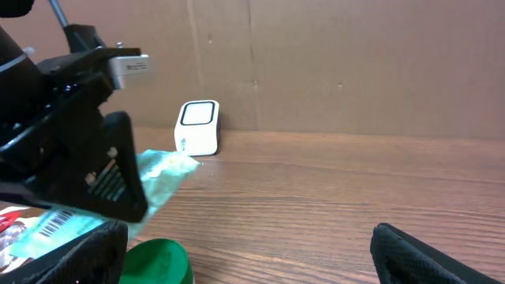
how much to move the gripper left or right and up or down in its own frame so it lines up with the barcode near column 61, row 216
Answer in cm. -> 12.6 centimetres left, 4.5 centimetres down.
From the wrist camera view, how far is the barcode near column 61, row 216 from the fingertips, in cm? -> Roughly 14.6 centimetres.
